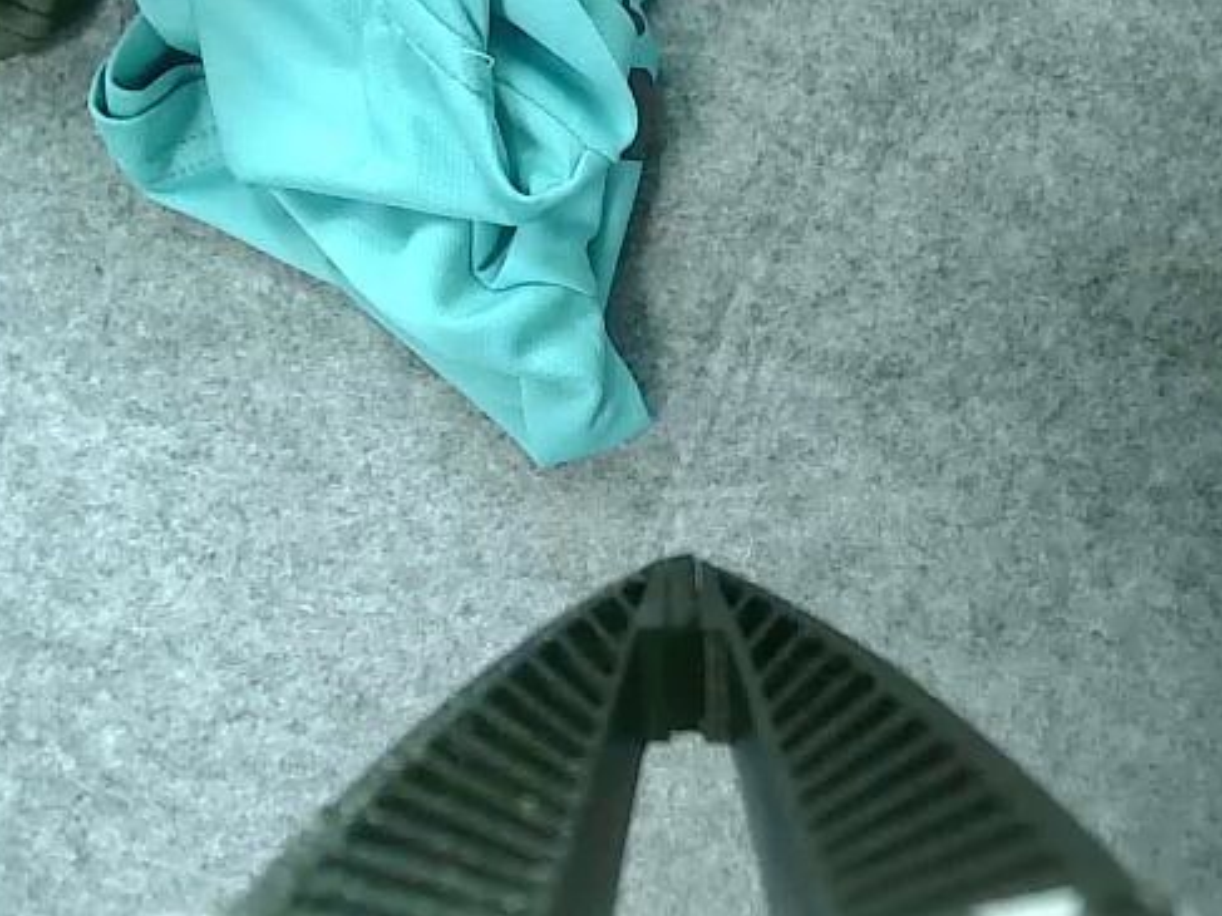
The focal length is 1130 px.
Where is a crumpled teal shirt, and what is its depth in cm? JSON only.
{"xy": [395, 94], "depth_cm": 23.4}
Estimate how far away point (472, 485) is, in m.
0.273
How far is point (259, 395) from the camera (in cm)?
27.5
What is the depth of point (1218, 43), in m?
0.266
